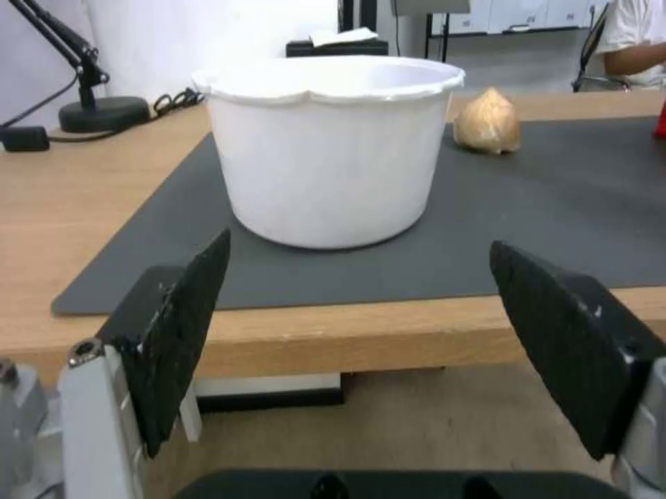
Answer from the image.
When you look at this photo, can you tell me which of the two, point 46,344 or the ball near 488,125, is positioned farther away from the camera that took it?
The ball near 488,125.
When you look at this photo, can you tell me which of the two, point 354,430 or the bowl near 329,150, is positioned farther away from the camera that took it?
Point 354,430.
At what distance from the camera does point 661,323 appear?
20.4 centimetres.
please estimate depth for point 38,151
47.5 centimetres.
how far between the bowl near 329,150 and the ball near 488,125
28.8 centimetres.
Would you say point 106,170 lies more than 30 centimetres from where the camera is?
Yes.
